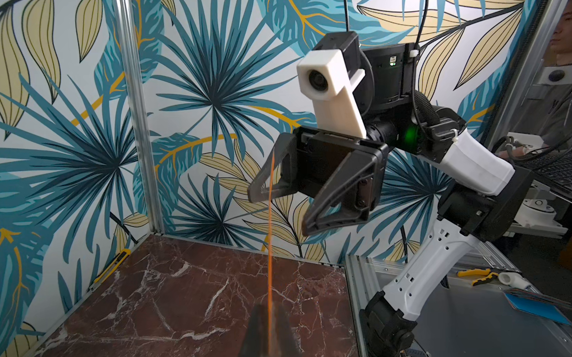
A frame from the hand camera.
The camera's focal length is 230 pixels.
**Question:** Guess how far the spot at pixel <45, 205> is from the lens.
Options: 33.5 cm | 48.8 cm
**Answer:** 48.8 cm

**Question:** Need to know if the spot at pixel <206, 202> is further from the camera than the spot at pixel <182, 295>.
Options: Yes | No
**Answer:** Yes

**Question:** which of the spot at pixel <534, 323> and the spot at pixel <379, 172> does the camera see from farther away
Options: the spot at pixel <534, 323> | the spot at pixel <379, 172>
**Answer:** the spot at pixel <534, 323>

